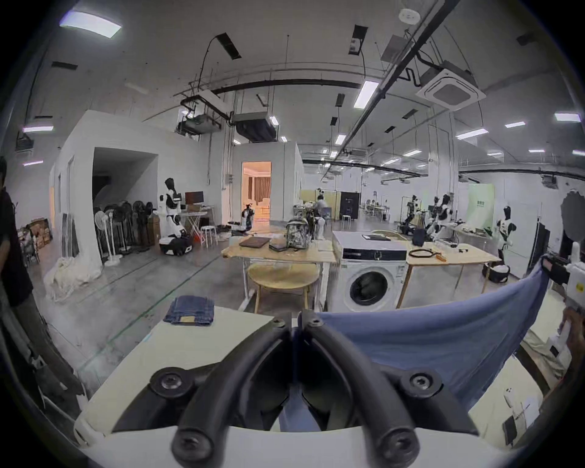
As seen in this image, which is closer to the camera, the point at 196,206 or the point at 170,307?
the point at 170,307

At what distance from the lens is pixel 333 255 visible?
56.91 inches

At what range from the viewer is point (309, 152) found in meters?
8.210

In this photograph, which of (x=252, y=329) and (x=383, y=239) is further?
(x=383, y=239)

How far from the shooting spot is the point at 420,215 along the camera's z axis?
5.305 metres

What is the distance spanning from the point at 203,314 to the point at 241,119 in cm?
523.6

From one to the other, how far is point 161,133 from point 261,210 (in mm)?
4412

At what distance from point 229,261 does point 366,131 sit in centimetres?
884.7

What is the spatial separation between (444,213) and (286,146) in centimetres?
538.7

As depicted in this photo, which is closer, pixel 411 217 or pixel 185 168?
pixel 185 168

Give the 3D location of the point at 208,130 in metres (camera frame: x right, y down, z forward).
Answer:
(-2.803, -3.488, 4.698)

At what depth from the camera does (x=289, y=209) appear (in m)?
6.241

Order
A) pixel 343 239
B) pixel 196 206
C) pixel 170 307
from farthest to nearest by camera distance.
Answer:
pixel 196 206 > pixel 343 239 > pixel 170 307

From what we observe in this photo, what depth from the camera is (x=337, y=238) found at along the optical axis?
5.099 feet

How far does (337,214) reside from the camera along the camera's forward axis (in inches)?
306.88

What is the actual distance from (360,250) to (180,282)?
2.411 meters

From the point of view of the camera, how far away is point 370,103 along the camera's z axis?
10.797ft

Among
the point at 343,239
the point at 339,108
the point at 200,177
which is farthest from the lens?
the point at 339,108

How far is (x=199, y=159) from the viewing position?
507.4cm

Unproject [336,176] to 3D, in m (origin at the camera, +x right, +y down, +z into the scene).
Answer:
(2.050, -2.719, 7.743)

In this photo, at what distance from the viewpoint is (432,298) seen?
1.900 m

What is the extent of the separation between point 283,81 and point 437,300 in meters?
4.893

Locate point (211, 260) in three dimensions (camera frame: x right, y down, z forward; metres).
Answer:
(-1.521, 0.490, 2.999)
